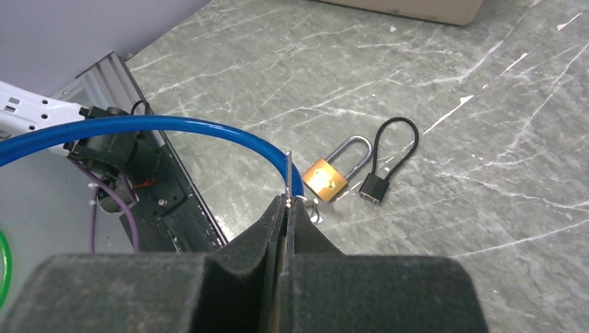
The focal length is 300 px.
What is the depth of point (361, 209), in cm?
43.3
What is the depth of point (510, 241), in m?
0.383
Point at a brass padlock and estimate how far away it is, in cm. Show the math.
Position in the image: (326, 182)
Edges: (312, 191), (367, 139)
Size in the image = √((367 - 312)² + (191 - 139)²) = 76 px
Physical size ≈ 11.6 cm
Distance from the camera = focal length × physical size / size in the image = 300 × 11.6 / 76 = 45.8 cm
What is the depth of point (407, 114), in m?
0.468
